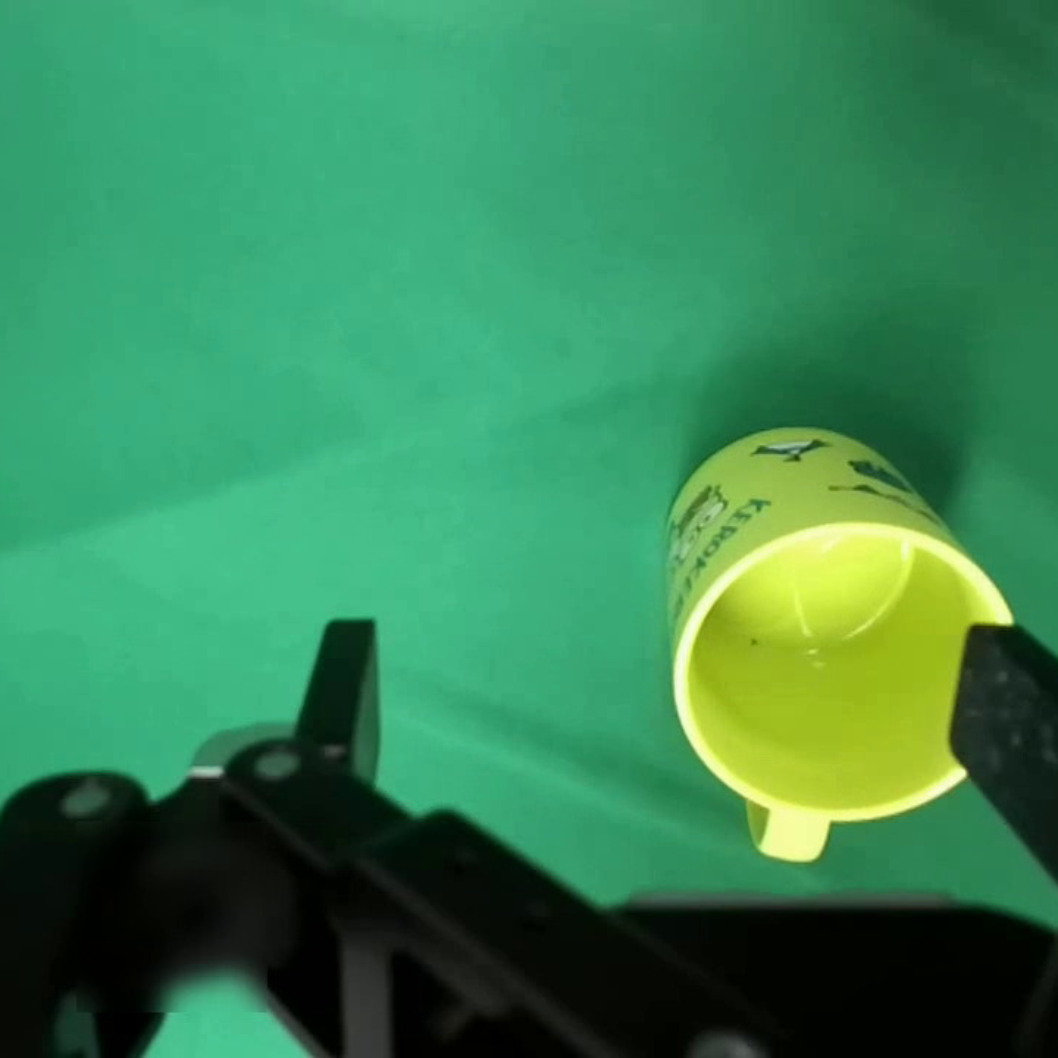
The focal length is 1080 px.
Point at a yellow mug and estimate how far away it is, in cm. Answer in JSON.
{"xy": [828, 589], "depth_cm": 36.3}
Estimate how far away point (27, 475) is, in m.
0.393
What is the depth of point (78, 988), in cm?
8.6
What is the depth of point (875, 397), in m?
0.344
